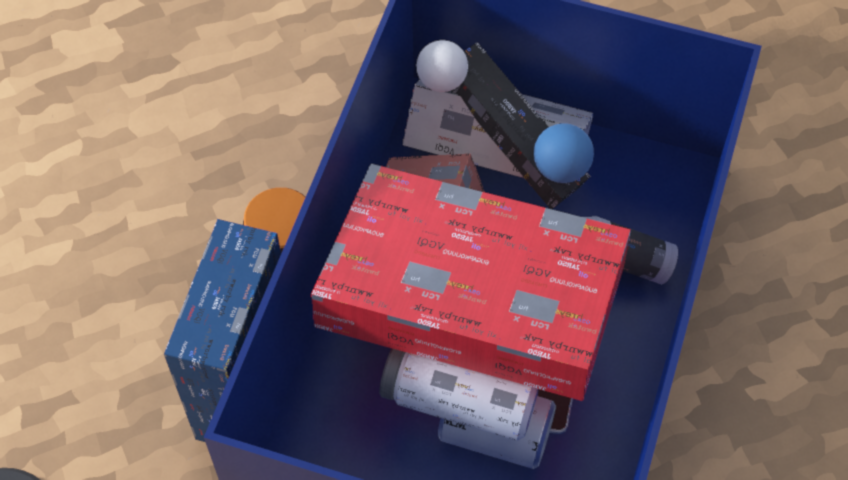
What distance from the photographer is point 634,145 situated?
5.896ft

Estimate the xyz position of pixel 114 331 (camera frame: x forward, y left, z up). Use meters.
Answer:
(1.683, 0.348, -0.103)

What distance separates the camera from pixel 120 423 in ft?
5.342

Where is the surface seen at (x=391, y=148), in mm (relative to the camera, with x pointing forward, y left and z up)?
(1797, 39, 110)

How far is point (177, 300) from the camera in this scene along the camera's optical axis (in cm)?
170.1

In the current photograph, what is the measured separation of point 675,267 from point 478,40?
1.142 feet

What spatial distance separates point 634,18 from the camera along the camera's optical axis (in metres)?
1.619

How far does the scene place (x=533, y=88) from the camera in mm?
1788

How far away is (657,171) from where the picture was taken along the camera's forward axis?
1779 millimetres

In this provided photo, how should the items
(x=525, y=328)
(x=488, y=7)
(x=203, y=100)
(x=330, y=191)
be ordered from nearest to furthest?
(x=525, y=328) < (x=330, y=191) < (x=488, y=7) < (x=203, y=100)

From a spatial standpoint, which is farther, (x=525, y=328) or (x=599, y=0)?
(x=599, y=0)

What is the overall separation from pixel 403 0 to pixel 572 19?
190 millimetres

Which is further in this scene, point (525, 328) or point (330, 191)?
point (330, 191)

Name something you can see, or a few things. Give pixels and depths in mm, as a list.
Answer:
- jar [458,394]: 1490 mm

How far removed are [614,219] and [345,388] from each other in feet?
1.233

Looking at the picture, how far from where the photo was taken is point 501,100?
1.684m

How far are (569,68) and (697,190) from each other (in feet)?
0.694

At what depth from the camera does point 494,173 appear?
1.779 metres
